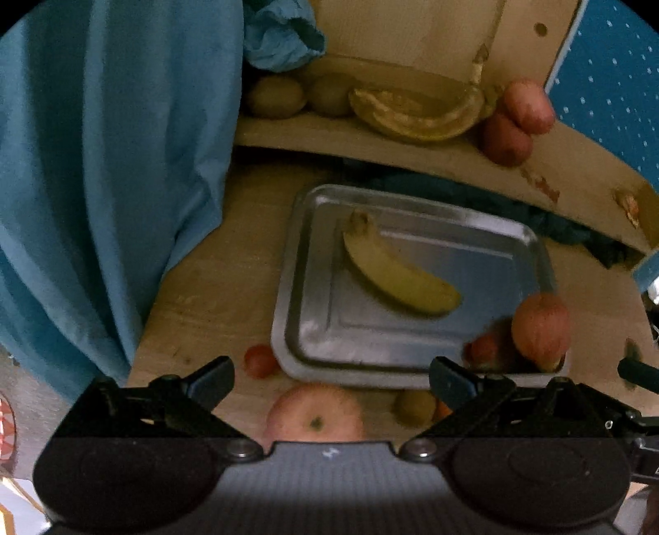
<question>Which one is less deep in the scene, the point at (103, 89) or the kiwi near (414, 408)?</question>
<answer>The point at (103, 89)</answer>
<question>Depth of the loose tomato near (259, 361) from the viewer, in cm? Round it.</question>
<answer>Around 21 cm</answer>
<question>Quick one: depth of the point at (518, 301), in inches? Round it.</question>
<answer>Around 11 in</answer>
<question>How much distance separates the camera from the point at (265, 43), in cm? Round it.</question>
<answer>Around 23 cm</answer>
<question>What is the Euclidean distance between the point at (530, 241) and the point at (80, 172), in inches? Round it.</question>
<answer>Around 17 in</answer>
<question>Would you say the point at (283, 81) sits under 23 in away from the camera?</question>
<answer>Yes</answer>
